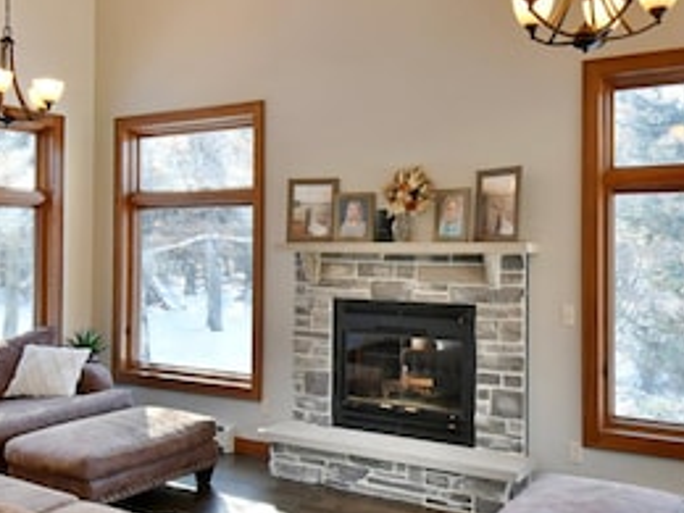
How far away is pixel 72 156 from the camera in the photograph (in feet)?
20.7

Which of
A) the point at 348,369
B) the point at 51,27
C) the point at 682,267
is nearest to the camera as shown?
the point at 682,267

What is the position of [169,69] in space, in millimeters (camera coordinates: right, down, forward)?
(-1309, -1454, 5987)

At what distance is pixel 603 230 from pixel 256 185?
2492 millimetres

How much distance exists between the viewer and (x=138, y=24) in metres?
6.18

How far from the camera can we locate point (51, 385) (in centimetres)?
531

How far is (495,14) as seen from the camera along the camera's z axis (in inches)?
174

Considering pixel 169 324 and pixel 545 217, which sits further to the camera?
pixel 169 324

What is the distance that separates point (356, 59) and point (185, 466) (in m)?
2.78

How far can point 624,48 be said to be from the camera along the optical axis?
403 cm

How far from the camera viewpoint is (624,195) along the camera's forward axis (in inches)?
164

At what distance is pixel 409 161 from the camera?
15.8ft

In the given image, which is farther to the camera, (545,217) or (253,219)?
(253,219)

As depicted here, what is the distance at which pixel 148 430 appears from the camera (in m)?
4.55

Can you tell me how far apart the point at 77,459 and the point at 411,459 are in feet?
5.91

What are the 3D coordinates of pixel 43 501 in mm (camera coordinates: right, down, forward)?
(-1169, 968, 3152)

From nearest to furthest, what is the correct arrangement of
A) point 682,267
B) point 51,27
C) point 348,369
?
point 682,267, point 348,369, point 51,27

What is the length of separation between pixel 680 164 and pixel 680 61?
0.54 metres

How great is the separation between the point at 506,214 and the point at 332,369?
159cm

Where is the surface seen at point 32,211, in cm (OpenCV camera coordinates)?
(-241, -36, 623)

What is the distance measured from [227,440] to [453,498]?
199 centimetres

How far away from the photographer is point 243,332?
18.7 feet

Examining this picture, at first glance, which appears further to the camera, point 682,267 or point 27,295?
point 27,295
